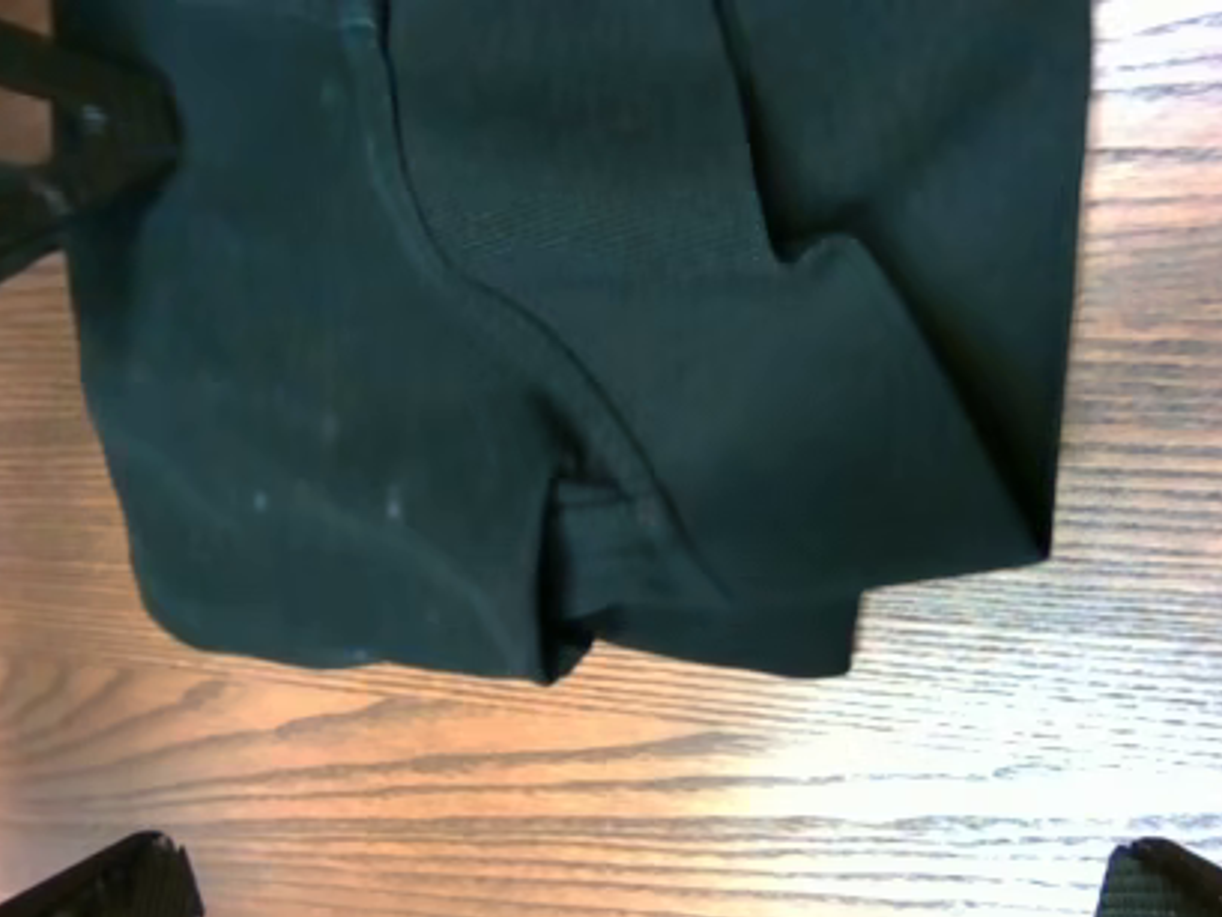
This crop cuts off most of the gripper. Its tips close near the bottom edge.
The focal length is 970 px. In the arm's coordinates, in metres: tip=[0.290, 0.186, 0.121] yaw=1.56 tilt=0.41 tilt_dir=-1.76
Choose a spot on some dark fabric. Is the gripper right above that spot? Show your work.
Dark fabric: at (578, 300)
Spot straight below the gripper: (882, 511)
Offset right in the picture ≈ -0.069 m
Offset up in the picture ≈ 0.039 m
Picture right, in the arm's axes = (cos(yaw), sin(yaw)) = (cos(1.56), sin(1.56)) = (0.011, 1.000)
Picture up, in the arm's axes = (-sin(yaw), cos(yaw)) = (-1.000, 0.011)
Move = offset right × picture right + offset up × picture up = -0.069 × (0.011, 1.000) + 0.039 × (-1.000, 0.011) = (-0.040, -0.069) m
Goal = tip + move = (0.290, 0.186) + (-0.040, -0.069) = (0.250, 0.117) m
Distance to move = √((-0.040)² + (-0.069)²) = 0.080 m
Lined up (within 0.02 m)? 0.080 ≥ 0.02, so no
